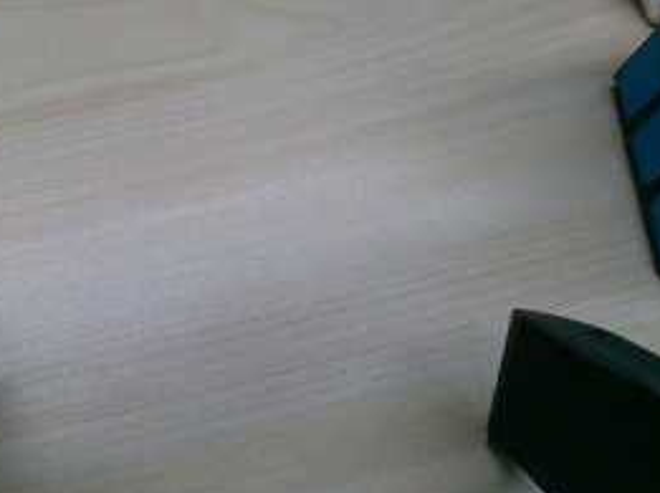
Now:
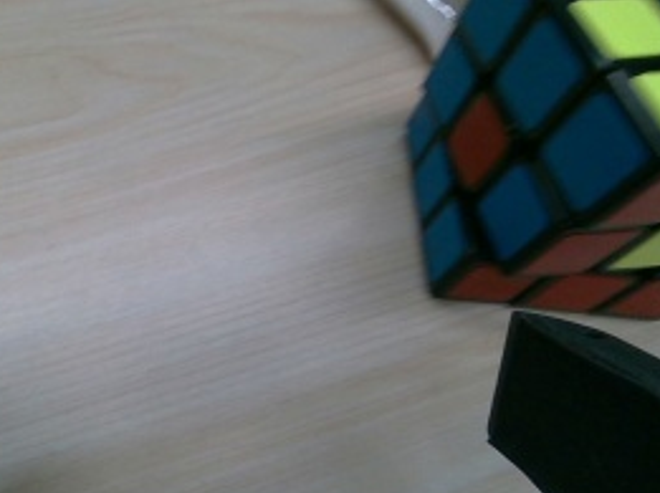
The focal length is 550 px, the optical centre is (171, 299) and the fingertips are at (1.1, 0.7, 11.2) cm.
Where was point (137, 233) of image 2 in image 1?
[300, 187]
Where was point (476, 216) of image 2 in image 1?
out of view
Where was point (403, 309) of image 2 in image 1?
[627, 290]
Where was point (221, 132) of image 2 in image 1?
[390, 78]
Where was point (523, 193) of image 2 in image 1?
out of view
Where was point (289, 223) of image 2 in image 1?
[478, 184]
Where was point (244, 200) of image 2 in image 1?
[421, 156]
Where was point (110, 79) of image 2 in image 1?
[258, 16]
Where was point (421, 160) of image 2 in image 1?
[641, 117]
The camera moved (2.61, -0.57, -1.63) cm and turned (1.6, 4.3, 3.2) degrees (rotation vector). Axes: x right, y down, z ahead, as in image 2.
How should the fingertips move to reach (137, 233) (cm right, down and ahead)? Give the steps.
Same point in image 1: (300, 187)
Lens distortion: small
Without the rotation = (300, 187) rotated by (-1.6, -4.3, -3.2) degrees = (251, 199)
Disparity in x = 251 - 137 = 114 px
Pixels from centre = 251 - 171 = 80 px
Depth = (focal length × move right - pixels from centre × move ahead) / disparity = (550 × 2.61 - 80 × (-1.63)) / 114 = (1435.5 - (-130.4)) / 114 = 1565.9 / 114 = 13.7 cm
Right of the camera = (x - centre x) × depth / focal length = (137 - 171) × 13.7 / 550 = -0.8 cm
Down from the camera = (y - centre y) × depth / focal length = (233 - 299) × 13.7 / 550 = -1.6 cm
Offset = (right, down, depth) - fingertips = (-0.8, -1.6, 13.7) - (1.1, 0.7, 11.2) = (-1.9, -2.3, 2.5) cm
Between the fingers? no
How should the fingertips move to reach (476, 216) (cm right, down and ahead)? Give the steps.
Same point in image 1: out of view, so can't triangulate
Depth by eye ≈ 11.9 cm
Right of the camera = (x - centre x) × depth / focal length = (476 - 171) × 11.9 / 550 = 6.6 cm
Down from the camera = (y - centre y) × depth / focal length = (216 - 299) × 11.9 / 550 = -1.8 cm
Offset = (right, down, depth) - fingertips = (6.6, -1.8, 11.9) - (1.1, 0.7, 11.2) = (5.5, -2.5, 0.7) cm
Between the fingers? no
